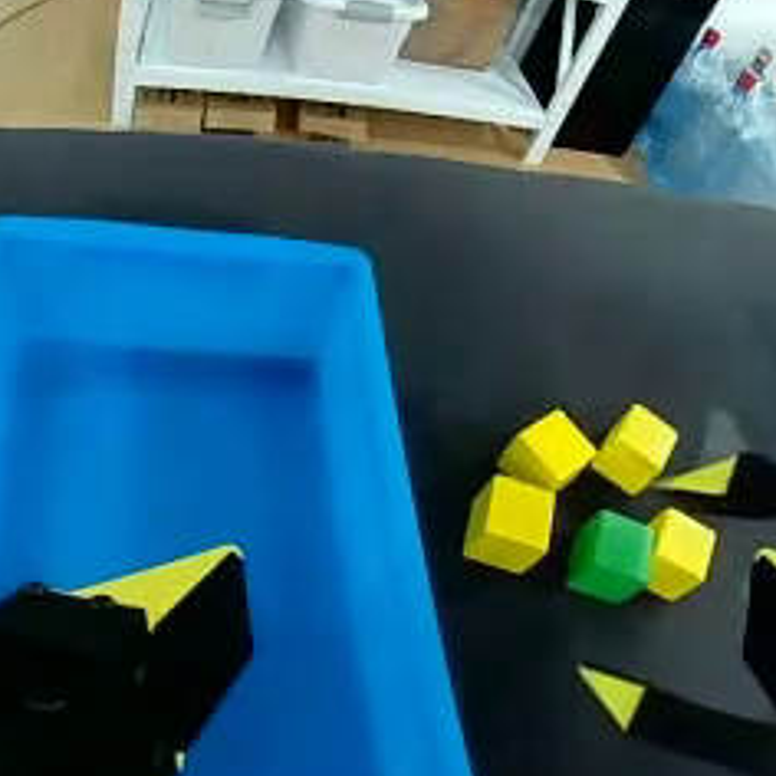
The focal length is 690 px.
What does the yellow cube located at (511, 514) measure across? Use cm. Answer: approximately 3.6 centimetres
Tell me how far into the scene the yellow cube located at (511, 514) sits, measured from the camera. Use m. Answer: approximately 0.290 metres
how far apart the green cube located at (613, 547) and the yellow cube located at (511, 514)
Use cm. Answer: approximately 5.1 centimetres
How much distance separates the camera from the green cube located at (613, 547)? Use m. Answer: approximately 0.298 metres
